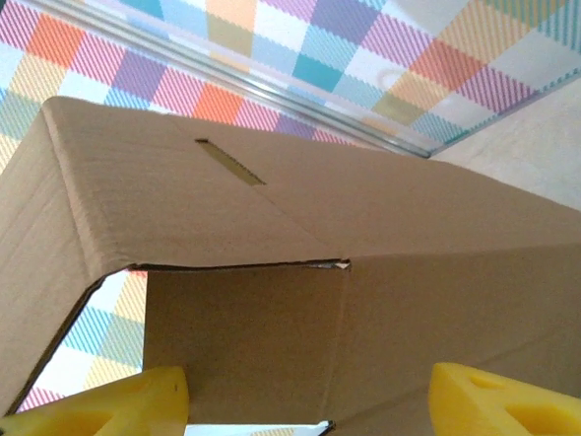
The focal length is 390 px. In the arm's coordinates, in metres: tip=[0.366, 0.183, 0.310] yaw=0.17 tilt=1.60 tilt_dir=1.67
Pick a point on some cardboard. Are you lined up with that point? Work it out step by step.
Cardboard: pixel (319, 270)
Where the gripper would land, going straight down: (306, 384)
Offset right in the picture ≈ 0.021 m
Offset up in the picture ≈ 0.018 m
Picture right, in the arm's axes = (cos(yaw), sin(yaw)) = (cos(0.17), sin(0.17)) = (0.986, 0.169)
Picture up, in the arm's axes = (-sin(yaw), cos(yaw)) = (-0.169, 0.986)
Move = offset right · picture right + offset up · picture up = 0.021 · (0.986, 0.169) + 0.018 · (-0.169, 0.986) = (0.018, 0.021) m
Goal = tip + move = (0.366, 0.183) + (0.018, 0.021) = (0.384, 0.204) m
Distance to move = √(0.018² + 0.021²) = 0.028 m
Lined up (within 0.02 m)? 0.028 ≥ 0.02, so no
